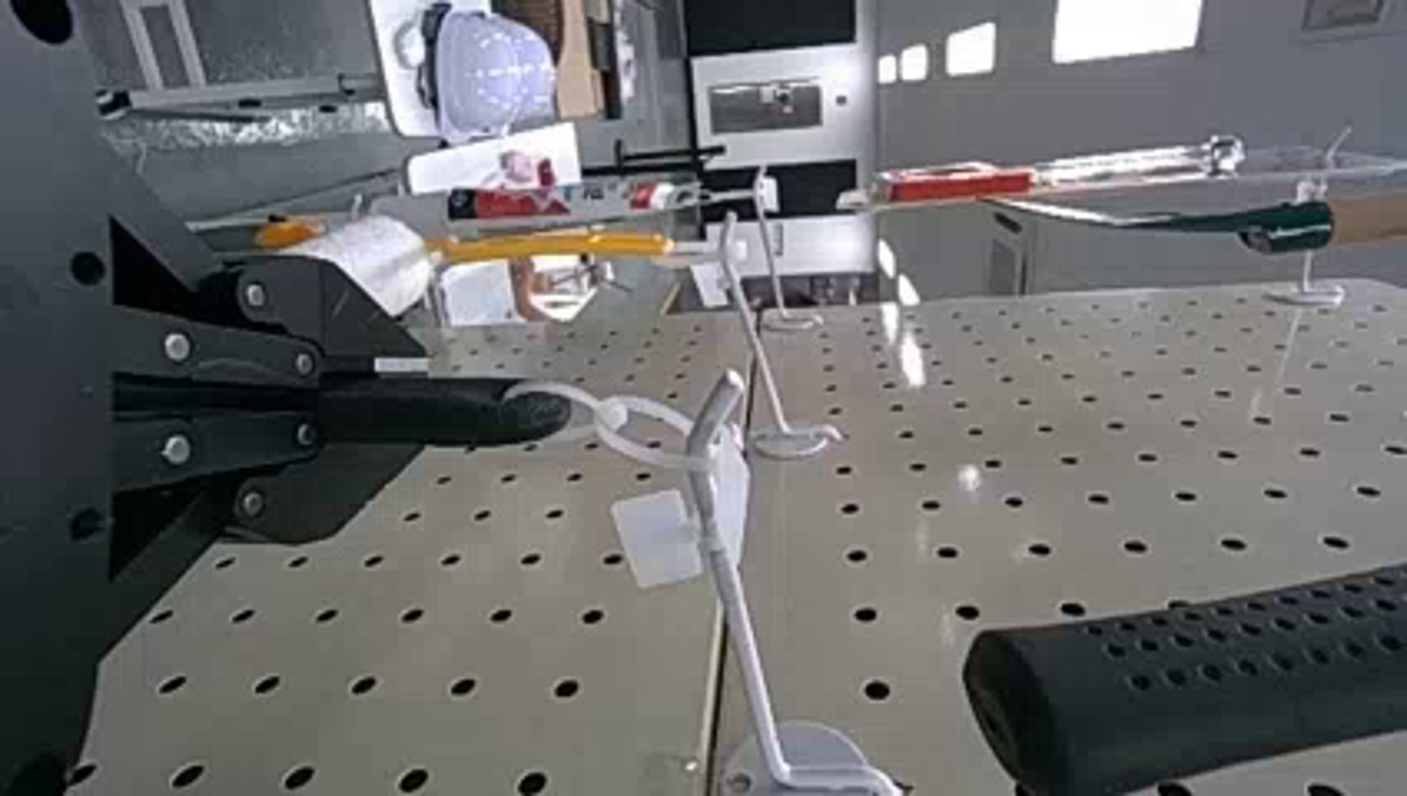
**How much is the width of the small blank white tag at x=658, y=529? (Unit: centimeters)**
My estimate is 1.4 cm.

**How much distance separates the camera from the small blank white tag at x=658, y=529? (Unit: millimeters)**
Roughly 131 mm from the viewpoint.

